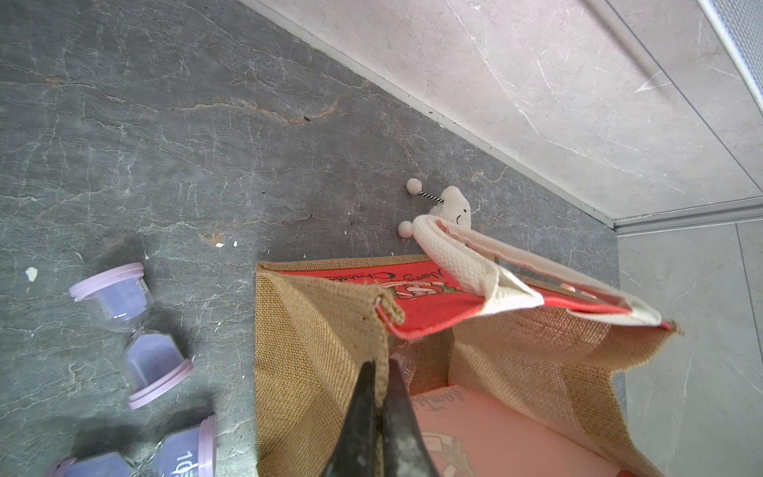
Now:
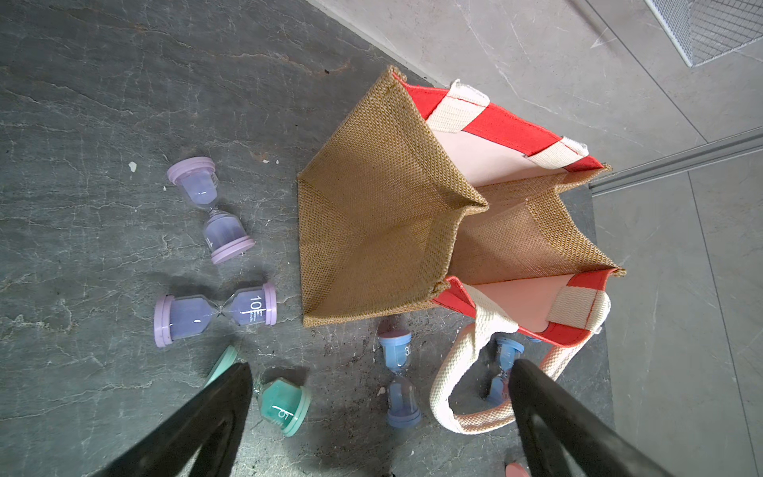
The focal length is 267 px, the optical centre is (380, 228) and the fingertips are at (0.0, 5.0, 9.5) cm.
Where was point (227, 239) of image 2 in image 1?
[154, 376]
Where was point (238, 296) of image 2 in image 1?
[164, 445]
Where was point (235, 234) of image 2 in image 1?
[166, 365]
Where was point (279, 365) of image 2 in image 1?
out of view
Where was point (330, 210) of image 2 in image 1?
[288, 331]
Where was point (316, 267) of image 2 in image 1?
[270, 405]
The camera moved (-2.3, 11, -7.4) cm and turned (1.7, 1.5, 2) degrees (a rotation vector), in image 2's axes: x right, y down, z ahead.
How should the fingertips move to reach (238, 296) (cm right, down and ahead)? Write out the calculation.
Match in image 1: (164, 445)
Lens distortion: small
With the camera's turn undone = (164, 445) rotated by (-1.7, -1.5, -2) degrees = (155, 471)
Parallax in y = 471 − 296 = 175 px
Pixels from centre = 471 − 228 = 243 px
Depth = (focal length × move down − pixels from centre × move ahead) / parallax = (267 × 11 − 243 × (-7.4)) / 175 = (2937 − (-1798.2)) / 175 = 4735.2 / 175 = 27.1 cm
Right of the camera ≈ -14.4 cm
Down from the camera ≈ 6.5 cm
From the fingertips = (right, down, depth) − fingertips = (-14.4, 6.5, 27.1) − (0.0, 5.0, 9.5) = (-14.4, 1.5, 17.6) cm
Is that point where the fingertips would close? no
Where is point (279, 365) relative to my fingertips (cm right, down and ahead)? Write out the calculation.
Match in image 1: out of view, so can't triangulate
Estimated depth ≈ 30.7 cm
Right of the camera ≈ -11.6 cm
Down from the camera ≈ 14.8 cm
From the fingertips = (right, down, depth) − fingertips = (-11.6, 14.8, 30.7) − (0.0, 5.0, 9.5) = (-11.6, 9.8, 21.2) cm
Is that point where the fingertips would close? no
